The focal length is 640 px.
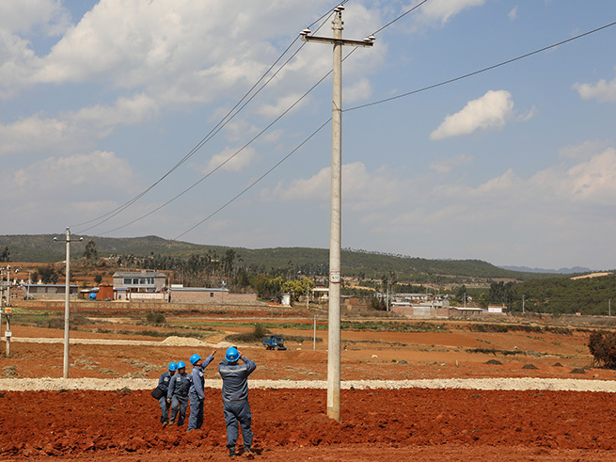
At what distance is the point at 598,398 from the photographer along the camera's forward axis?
848 inches

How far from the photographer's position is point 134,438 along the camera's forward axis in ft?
42.8

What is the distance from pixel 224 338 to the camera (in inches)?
2467

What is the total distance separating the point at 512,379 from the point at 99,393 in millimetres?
18339

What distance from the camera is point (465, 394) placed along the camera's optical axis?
22.1m

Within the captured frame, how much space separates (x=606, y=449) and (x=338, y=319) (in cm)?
608

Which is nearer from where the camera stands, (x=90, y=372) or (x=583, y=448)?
(x=583, y=448)

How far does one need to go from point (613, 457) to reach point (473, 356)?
156ft

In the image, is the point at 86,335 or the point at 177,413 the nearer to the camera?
the point at 177,413

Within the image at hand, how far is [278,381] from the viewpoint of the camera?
89.0 ft

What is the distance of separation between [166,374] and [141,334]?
5351 centimetres

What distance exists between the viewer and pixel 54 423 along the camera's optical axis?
14696mm

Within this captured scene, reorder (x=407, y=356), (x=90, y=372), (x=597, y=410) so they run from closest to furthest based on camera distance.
(x=597, y=410) < (x=90, y=372) < (x=407, y=356)

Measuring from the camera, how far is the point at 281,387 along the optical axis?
2459 cm

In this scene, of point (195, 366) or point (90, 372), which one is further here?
point (90, 372)

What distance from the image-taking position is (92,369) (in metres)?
32.6

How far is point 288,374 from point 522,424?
64.5 feet

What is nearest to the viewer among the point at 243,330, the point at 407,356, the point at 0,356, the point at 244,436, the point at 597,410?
the point at 244,436

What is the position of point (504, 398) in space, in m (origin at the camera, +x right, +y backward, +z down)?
(6.51, -21.19, 5.54)

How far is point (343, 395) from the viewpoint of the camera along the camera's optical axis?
69.0ft

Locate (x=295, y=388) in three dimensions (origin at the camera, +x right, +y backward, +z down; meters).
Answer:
(-0.45, -23.72, 5.80)

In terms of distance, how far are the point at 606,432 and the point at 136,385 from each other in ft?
51.9

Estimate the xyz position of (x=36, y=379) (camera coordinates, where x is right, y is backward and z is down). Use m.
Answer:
(-10.40, -24.68, 5.69)
